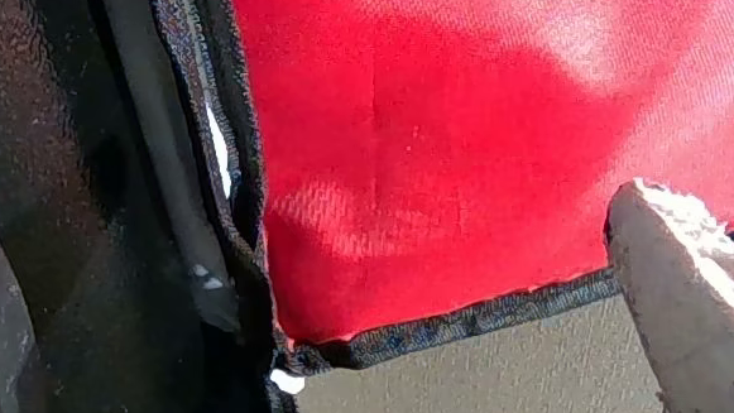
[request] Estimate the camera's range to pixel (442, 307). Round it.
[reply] 25 cm
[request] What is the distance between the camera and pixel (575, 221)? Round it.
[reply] 25 cm
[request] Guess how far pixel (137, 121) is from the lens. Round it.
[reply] 18 cm
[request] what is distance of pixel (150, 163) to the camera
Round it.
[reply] 19 cm
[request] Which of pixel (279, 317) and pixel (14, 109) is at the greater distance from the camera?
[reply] pixel (279, 317)
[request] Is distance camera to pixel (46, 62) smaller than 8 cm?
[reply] no
